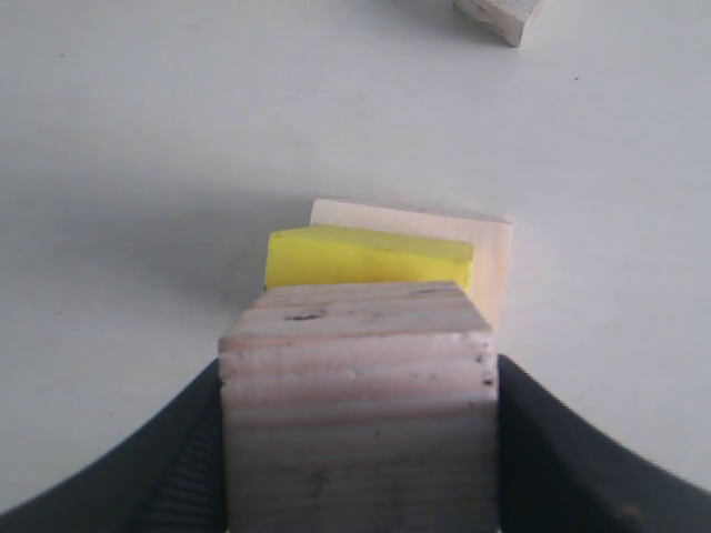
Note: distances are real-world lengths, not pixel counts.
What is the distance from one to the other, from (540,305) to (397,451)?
22.0cm

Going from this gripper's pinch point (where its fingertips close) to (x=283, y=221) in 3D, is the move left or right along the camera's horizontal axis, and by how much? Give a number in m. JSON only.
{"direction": "left", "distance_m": 0.041}

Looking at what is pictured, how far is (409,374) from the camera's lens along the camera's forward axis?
0.096m

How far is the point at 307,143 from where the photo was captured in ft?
0.990

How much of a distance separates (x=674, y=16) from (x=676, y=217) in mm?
93

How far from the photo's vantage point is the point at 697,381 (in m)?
0.267

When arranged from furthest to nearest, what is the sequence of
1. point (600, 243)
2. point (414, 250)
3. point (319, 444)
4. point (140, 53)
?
point (140, 53)
point (600, 243)
point (414, 250)
point (319, 444)

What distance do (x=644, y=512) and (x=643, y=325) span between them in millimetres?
237

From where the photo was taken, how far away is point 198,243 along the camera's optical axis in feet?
1.058

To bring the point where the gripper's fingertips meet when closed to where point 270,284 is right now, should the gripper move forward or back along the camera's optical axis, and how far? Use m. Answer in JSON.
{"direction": "forward", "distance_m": 0.045}

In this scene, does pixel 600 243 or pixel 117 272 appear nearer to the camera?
pixel 600 243

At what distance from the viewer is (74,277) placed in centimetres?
34.4

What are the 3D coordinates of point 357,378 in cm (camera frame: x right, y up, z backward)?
(0.1, -2.3, -9.7)

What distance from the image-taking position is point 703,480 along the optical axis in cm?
27.0

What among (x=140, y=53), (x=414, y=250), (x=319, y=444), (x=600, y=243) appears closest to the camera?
(x=319, y=444)

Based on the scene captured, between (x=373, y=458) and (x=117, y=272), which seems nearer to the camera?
(x=373, y=458)

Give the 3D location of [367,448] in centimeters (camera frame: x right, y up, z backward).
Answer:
(0.2, -3.6, -9.9)

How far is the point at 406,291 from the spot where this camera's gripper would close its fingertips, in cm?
2.8

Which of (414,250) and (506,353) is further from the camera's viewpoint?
(506,353)

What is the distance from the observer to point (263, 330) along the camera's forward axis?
0.331ft

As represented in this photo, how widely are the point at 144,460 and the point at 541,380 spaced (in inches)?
9.67

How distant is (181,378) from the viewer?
0.334 metres

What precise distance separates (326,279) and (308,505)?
0.321 ft

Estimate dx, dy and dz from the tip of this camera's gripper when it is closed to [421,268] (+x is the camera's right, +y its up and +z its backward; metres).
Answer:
(0.018, 0.027, -0.035)

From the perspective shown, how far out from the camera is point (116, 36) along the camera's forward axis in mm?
322

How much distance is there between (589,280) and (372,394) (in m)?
0.211

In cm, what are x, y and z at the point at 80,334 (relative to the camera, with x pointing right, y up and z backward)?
(-17.2, -5.6, -34.7)
